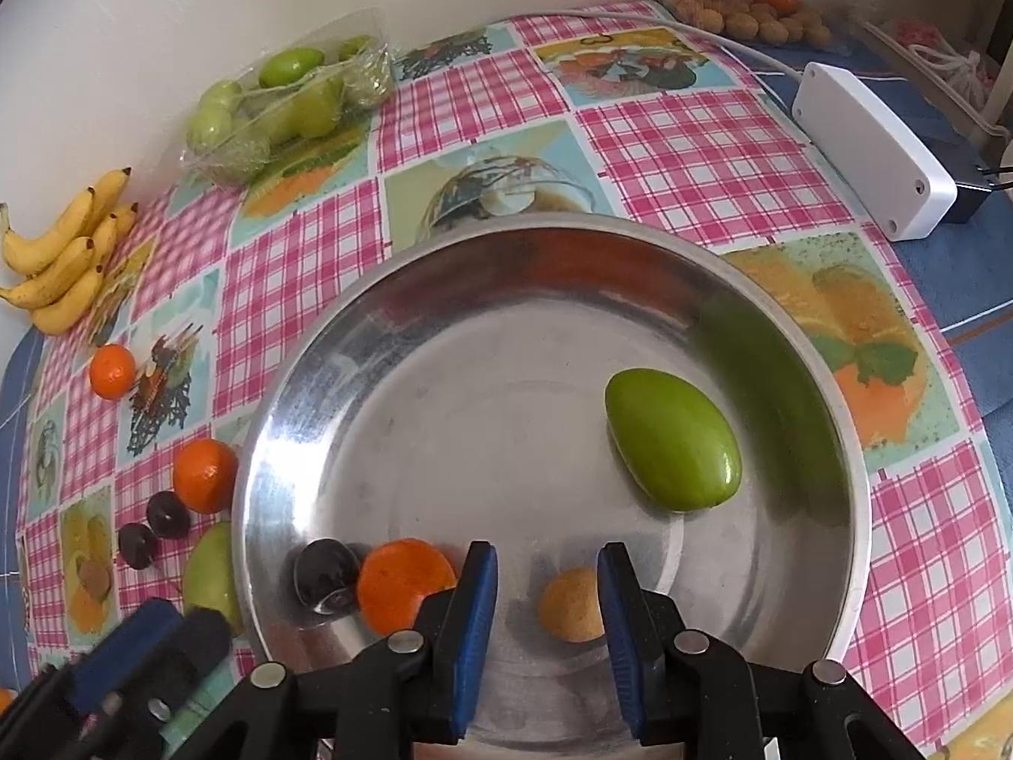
Prompt: Which edge should a side-to-side scan start from, left or right, if the green mango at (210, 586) is meant to come ahead of the green fruit at (677, 447)?
Response: left

Prompt: Someone behind the camera has a finger on the green mango. Should I tell them to slide it right or left to reach the green fruit at (677, 447)?
Response: right

